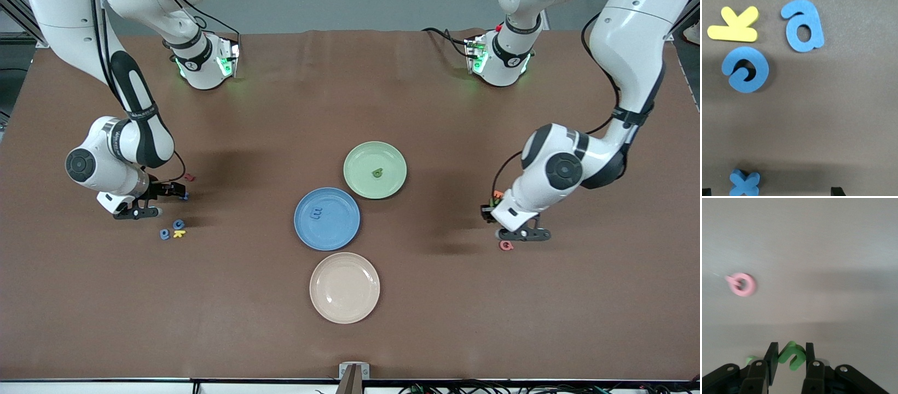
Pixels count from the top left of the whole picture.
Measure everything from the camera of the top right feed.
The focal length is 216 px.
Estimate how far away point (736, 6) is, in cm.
14.5
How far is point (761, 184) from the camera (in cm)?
18.4
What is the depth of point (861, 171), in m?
0.177
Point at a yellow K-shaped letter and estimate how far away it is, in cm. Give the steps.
Location: (734, 25)
Edges: (732, 40), (733, 11)
Span in the image = √((733 - 732)² + (40 - 11)²) = 29 px
Real span ≈ 1.9 cm
Distance = focal length · real span / span in the image = 216 · 1.9 / 29 = 14.2 cm
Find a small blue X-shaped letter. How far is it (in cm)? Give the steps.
Location: (743, 184)
Edges: (733, 183), (758, 185)
Span in the image = √((758 - 733)² + (185 - 183)²) = 25 px
Real span ≈ 2.1 cm
Distance = focal length · real span / span in the image = 216 · 2.1 / 25 = 18.1 cm
